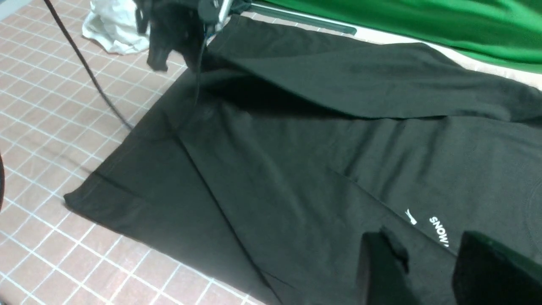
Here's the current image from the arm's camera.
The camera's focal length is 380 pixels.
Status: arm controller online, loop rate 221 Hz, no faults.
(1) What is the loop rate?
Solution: The loop rate is 221 Hz.
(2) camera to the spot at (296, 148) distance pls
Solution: 0.579 meters or so.
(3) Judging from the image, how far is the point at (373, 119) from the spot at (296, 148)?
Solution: About 0.130 meters.
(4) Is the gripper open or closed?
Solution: The gripper is open.
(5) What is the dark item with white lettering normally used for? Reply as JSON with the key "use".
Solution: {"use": "wearing as clothing"}
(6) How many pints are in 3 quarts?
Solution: 6 pints
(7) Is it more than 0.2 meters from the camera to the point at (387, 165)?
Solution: yes
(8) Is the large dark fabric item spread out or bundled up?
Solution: mostly spread out
